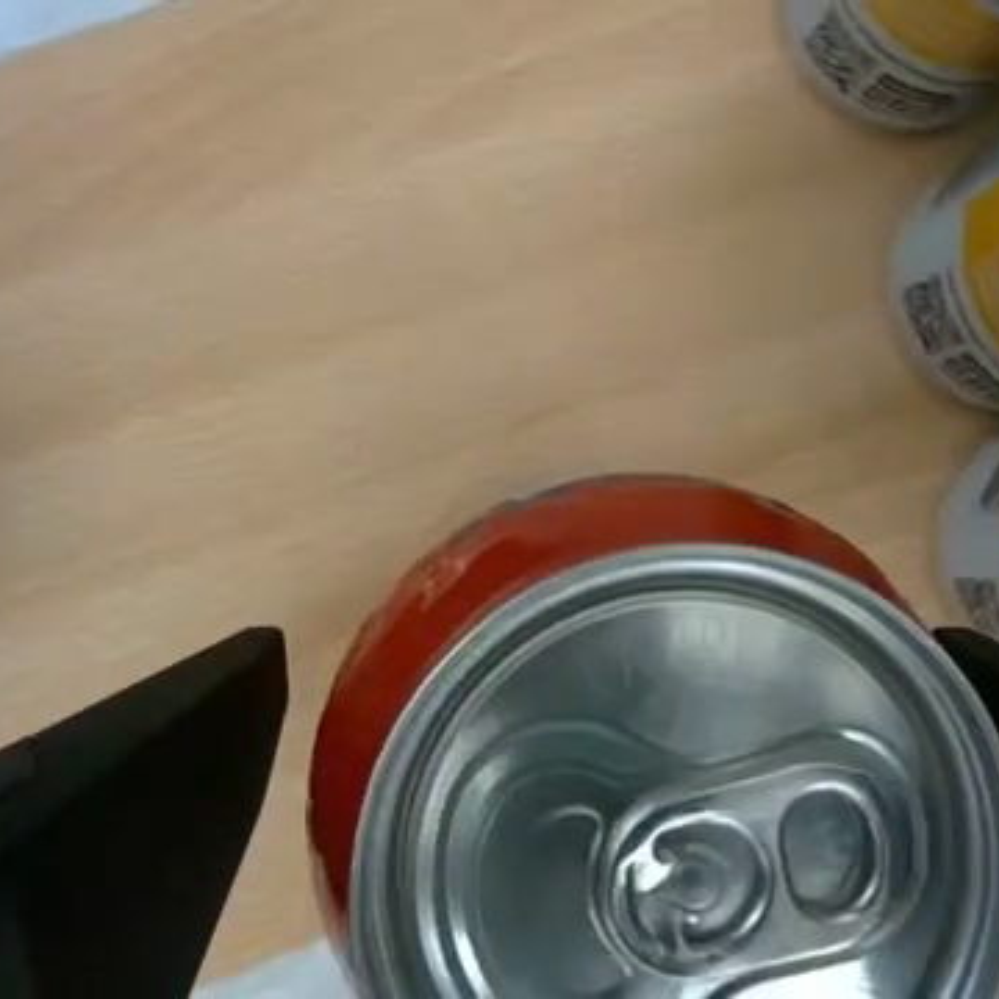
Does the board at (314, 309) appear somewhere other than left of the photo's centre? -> No.
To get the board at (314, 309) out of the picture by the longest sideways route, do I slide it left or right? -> Right.
